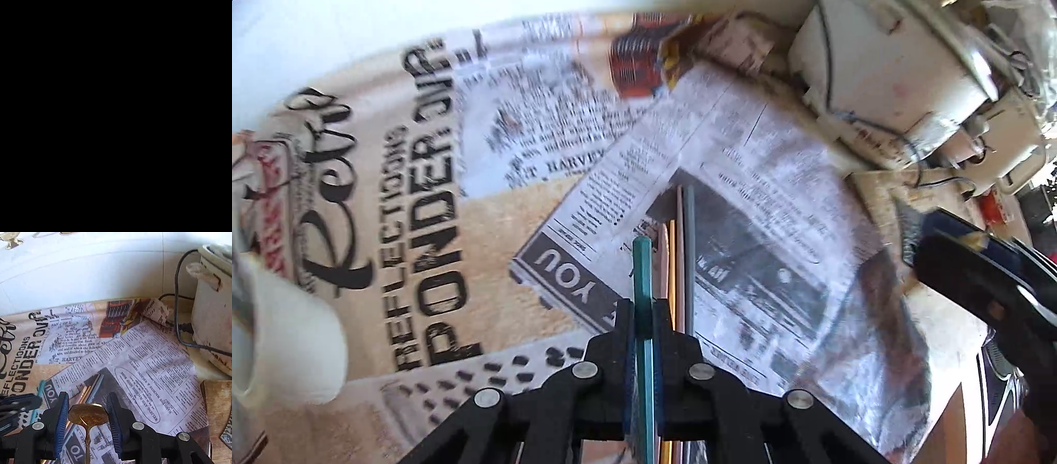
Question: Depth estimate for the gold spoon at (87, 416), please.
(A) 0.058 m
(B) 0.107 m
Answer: B

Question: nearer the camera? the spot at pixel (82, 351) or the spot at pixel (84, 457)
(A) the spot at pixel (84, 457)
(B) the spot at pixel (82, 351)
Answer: A

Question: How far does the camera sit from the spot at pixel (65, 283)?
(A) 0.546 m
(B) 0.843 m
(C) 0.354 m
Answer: C

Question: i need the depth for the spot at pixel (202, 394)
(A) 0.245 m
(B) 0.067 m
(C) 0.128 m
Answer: A

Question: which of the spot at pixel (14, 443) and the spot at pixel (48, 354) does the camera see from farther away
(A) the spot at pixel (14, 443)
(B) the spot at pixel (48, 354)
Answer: B

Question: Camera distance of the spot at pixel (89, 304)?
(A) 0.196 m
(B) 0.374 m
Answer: B

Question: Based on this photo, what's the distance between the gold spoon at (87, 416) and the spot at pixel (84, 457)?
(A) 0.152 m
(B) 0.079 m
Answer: A

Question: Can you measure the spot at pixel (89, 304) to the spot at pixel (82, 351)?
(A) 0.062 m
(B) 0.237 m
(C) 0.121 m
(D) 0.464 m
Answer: C

